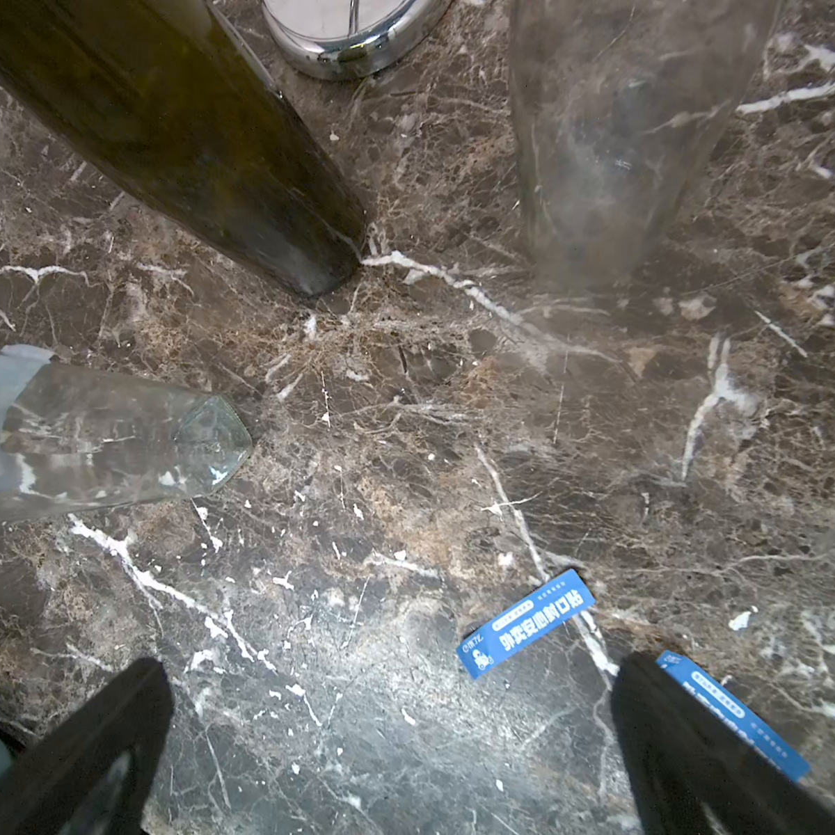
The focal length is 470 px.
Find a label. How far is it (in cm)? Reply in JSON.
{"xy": [562, 598], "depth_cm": 25.1}
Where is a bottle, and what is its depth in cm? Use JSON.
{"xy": [140, 76], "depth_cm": 14.7}
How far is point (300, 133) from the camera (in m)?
0.215
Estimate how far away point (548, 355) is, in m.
0.264
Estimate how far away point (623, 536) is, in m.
0.246
